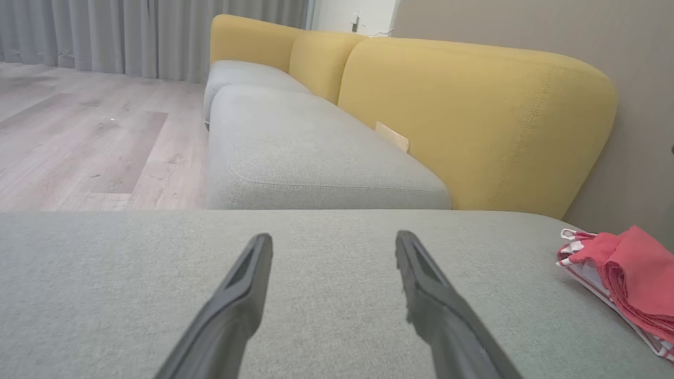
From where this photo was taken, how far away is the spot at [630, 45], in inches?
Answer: 29.8 in
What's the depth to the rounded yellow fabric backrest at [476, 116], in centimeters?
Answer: 81.2 cm
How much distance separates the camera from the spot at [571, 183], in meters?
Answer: 0.794 m
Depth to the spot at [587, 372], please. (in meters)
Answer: 0.261 m
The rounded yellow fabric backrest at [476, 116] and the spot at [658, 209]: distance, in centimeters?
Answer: 44.7 cm
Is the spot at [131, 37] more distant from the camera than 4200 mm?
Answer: no
